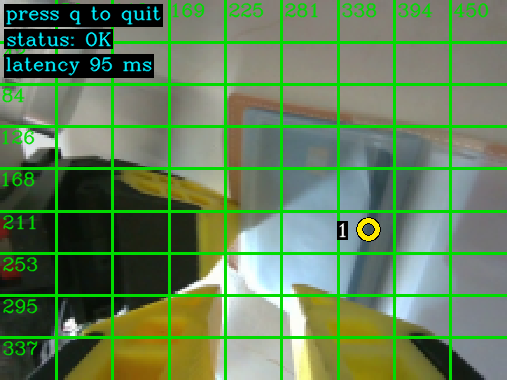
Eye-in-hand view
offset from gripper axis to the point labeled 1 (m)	right: 0.04, up: 0.01
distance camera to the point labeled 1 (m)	0.11
